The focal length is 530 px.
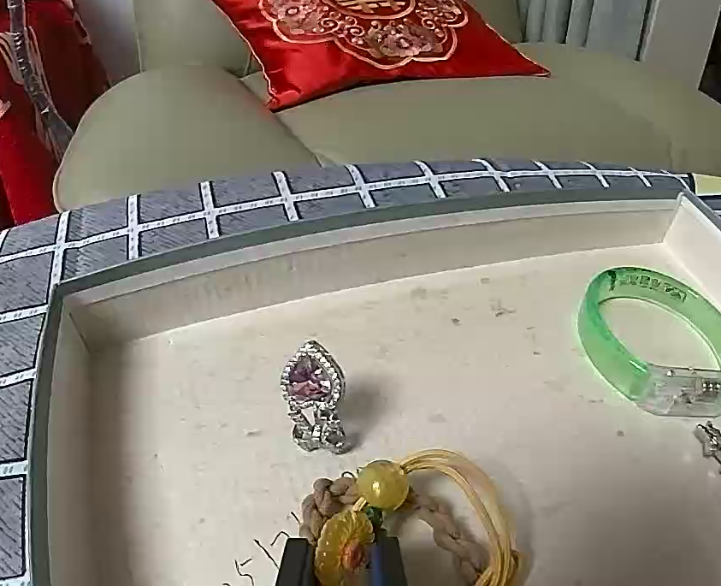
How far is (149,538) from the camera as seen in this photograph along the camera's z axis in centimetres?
12.8

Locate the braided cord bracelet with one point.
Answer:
(424, 544)

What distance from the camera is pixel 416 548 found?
12.8 cm

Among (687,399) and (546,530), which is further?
(687,399)

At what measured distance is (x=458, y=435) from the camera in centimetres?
15.8

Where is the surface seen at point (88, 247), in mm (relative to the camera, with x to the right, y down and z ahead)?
(-132, -28, 237)

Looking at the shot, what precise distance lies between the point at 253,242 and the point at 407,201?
0.364 ft

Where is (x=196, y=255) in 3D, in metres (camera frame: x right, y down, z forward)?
(-0.057, -0.015, 0.180)

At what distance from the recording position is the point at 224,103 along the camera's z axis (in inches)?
22.87

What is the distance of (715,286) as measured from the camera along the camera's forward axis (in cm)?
22.6

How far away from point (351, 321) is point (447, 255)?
0.051 m

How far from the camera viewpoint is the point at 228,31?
2.675ft

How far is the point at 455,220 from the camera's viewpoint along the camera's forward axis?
208mm

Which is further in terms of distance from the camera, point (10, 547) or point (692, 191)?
point (692, 191)

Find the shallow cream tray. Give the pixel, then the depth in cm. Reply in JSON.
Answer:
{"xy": [133, 433], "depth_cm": 15.5}

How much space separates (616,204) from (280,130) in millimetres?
415

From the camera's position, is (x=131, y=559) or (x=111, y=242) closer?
(x=131, y=559)

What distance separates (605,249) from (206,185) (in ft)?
0.678

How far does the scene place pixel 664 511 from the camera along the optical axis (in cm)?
13.8
